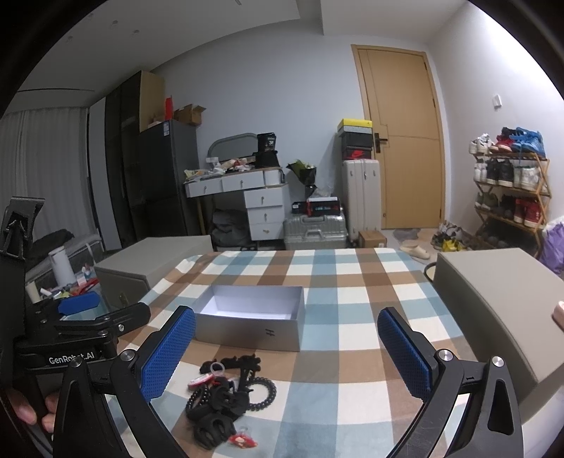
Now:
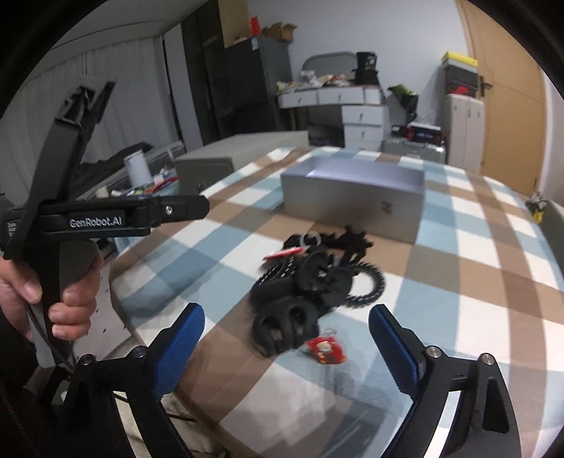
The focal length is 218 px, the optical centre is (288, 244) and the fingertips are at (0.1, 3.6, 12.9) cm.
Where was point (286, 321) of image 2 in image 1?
[212, 429]
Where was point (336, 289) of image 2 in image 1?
[239, 405]
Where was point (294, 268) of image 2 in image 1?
[208, 397]
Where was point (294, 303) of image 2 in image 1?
[214, 417]
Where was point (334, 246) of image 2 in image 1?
[236, 367]
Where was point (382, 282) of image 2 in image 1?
[273, 390]
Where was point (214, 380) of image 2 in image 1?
out of view
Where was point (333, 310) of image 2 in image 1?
[242, 415]
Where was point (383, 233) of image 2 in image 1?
[273, 348]
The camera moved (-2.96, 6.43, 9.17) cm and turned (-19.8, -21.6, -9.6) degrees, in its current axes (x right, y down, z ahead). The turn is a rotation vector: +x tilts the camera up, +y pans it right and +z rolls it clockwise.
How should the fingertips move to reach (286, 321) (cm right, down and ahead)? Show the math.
Same point in image 1: (212, 429)
Lens distortion: too large to triangulate
Estimated depth ≈ 14.1 cm
Right of the camera ≈ -0.1 cm
Down from the camera ≈ 5.2 cm
From the fingertips = (right, down, depth) - fingertips = (-0.1, 5.2, 14.1) - (0.1, 3.6, 12.9) = (-0.2, 1.6, 1.2) cm
Would closing now pinch that exact spot? maybe
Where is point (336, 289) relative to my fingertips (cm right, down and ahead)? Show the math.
Same point in image 1: (239, 405)
Lens distortion: too large to triangulate
Estimated depth ≈ 15.9 cm
Right of the camera ≈ 3.6 cm
Down from the camera ≈ 3.4 cm
From the fingertips = (right, down, depth) - fingertips = (3.6, 3.4, 15.9) - (0.1, 3.6, 12.9) = (3.5, -0.2, 3.0) cm
Would closing now pinch that exact spot? no
